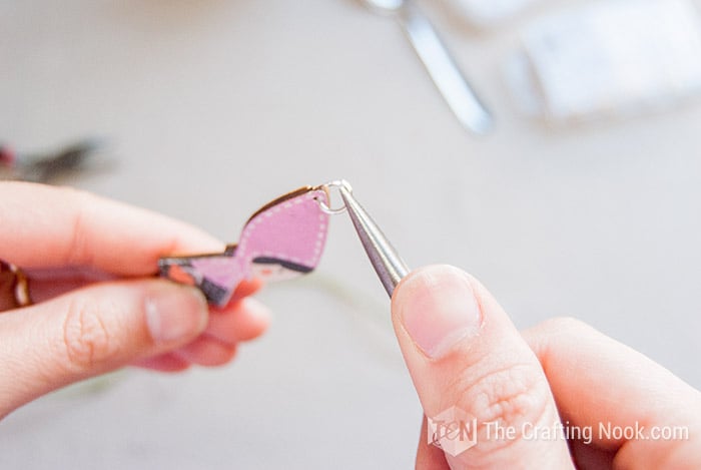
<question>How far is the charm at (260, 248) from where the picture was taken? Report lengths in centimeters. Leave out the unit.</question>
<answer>14.1</answer>
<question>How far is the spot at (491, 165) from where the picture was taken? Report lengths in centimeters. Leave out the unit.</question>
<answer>20.1</answer>
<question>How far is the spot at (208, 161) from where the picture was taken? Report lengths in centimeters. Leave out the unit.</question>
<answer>20.4</answer>
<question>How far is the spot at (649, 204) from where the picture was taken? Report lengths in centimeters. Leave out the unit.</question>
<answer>19.6</answer>
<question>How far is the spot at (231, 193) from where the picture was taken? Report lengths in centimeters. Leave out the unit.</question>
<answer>20.1</answer>
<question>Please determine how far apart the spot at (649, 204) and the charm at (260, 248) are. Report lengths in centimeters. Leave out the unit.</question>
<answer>9.4</answer>
